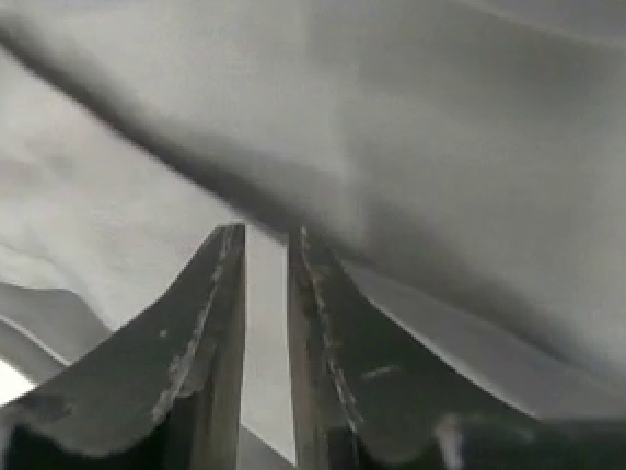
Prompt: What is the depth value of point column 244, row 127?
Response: approx. 20.7 centimeters

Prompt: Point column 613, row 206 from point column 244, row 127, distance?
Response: approx. 8.6 centimeters

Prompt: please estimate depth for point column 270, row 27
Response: approx. 20.2 centimeters

